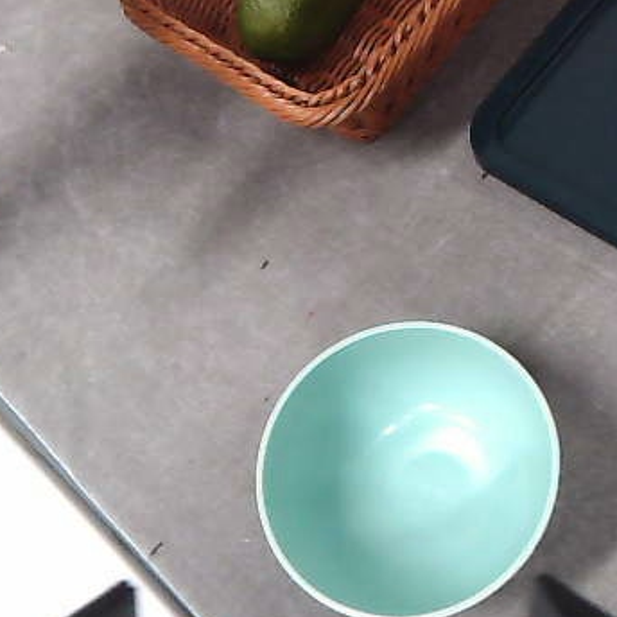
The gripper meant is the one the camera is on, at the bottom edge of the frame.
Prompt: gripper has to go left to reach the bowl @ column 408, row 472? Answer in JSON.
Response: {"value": false}

